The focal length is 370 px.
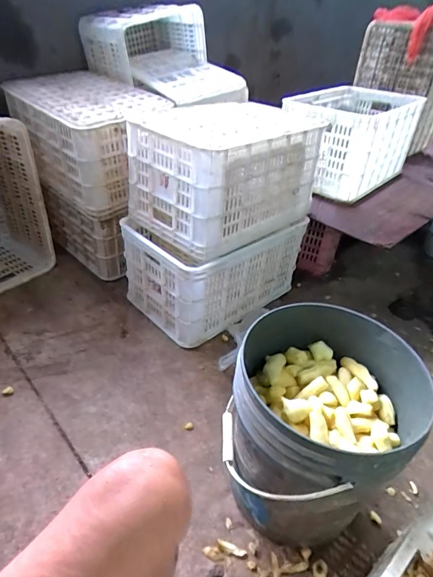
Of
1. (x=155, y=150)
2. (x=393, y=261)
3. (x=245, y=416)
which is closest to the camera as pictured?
(x=245, y=416)

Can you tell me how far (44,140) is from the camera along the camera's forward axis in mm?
1166

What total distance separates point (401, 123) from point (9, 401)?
152.8 centimetres

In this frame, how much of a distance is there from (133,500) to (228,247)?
75.5 centimetres

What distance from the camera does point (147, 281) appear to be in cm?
112.2

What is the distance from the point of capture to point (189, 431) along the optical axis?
89.4 cm

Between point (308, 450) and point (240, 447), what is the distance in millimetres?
180

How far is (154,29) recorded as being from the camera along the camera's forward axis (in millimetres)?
1446

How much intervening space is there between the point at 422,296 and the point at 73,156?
1.328 metres

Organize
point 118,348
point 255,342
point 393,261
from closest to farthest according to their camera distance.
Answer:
1. point 255,342
2. point 118,348
3. point 393,261

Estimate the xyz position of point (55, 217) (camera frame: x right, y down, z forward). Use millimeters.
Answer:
(-604, -267, 1388)

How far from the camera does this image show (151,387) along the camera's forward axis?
98.0 cm

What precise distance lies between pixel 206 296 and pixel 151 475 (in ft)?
2.352

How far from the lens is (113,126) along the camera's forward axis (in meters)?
1.010

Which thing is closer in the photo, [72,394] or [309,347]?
[309,347]

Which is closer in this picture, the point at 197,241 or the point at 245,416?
the point at 245,416

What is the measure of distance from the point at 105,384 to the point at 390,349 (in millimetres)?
703

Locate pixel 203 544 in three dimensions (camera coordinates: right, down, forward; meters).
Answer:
(-0.025, 0.483, 0.697)

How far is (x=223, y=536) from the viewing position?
708 millimetres

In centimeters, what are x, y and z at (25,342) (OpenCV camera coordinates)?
(-55.7, 15.6, 107.7)

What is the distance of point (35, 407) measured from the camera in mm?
895

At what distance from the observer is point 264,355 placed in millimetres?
724

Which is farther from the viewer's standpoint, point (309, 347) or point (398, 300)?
point (398, 300)
